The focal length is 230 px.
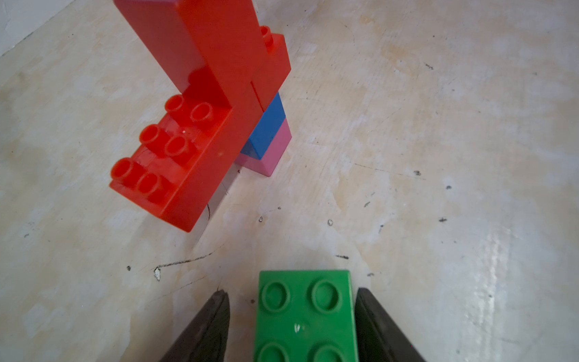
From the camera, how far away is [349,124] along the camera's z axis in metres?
0.15

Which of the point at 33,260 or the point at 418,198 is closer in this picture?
the point at 418,198

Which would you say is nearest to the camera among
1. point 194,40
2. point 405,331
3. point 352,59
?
point 194,40

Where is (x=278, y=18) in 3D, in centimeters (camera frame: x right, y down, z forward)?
(-1.1, -15.1, 22.3)

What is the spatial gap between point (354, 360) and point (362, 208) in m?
0.07

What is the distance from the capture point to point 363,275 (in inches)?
4.33

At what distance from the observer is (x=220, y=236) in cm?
13.3

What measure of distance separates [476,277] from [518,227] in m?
0.03

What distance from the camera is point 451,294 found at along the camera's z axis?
0.10 meters

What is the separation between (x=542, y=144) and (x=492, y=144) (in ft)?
0.07

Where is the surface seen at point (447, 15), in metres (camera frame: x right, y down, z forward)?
(0.125, -0.122, 0.178)

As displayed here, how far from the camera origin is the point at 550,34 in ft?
0.49

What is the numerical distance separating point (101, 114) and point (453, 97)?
286mm

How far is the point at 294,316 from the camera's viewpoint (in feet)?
0.25

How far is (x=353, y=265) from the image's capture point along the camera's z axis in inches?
4.44

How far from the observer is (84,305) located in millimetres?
130

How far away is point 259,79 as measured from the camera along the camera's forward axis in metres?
0.10

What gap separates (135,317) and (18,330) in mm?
75

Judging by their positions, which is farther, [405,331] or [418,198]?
[418,198]

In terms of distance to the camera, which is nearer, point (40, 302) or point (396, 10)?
point (40, 302)

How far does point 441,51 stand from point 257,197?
0.533 ft

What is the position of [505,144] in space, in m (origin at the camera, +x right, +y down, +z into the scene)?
(0.117, -0.019, 0.125)

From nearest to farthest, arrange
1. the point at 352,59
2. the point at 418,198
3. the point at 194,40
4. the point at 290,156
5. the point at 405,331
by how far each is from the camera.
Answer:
the point at 194,40 → the point at 405,331 → the point at 418,198 → the point at 290,156 → the point at 352,59
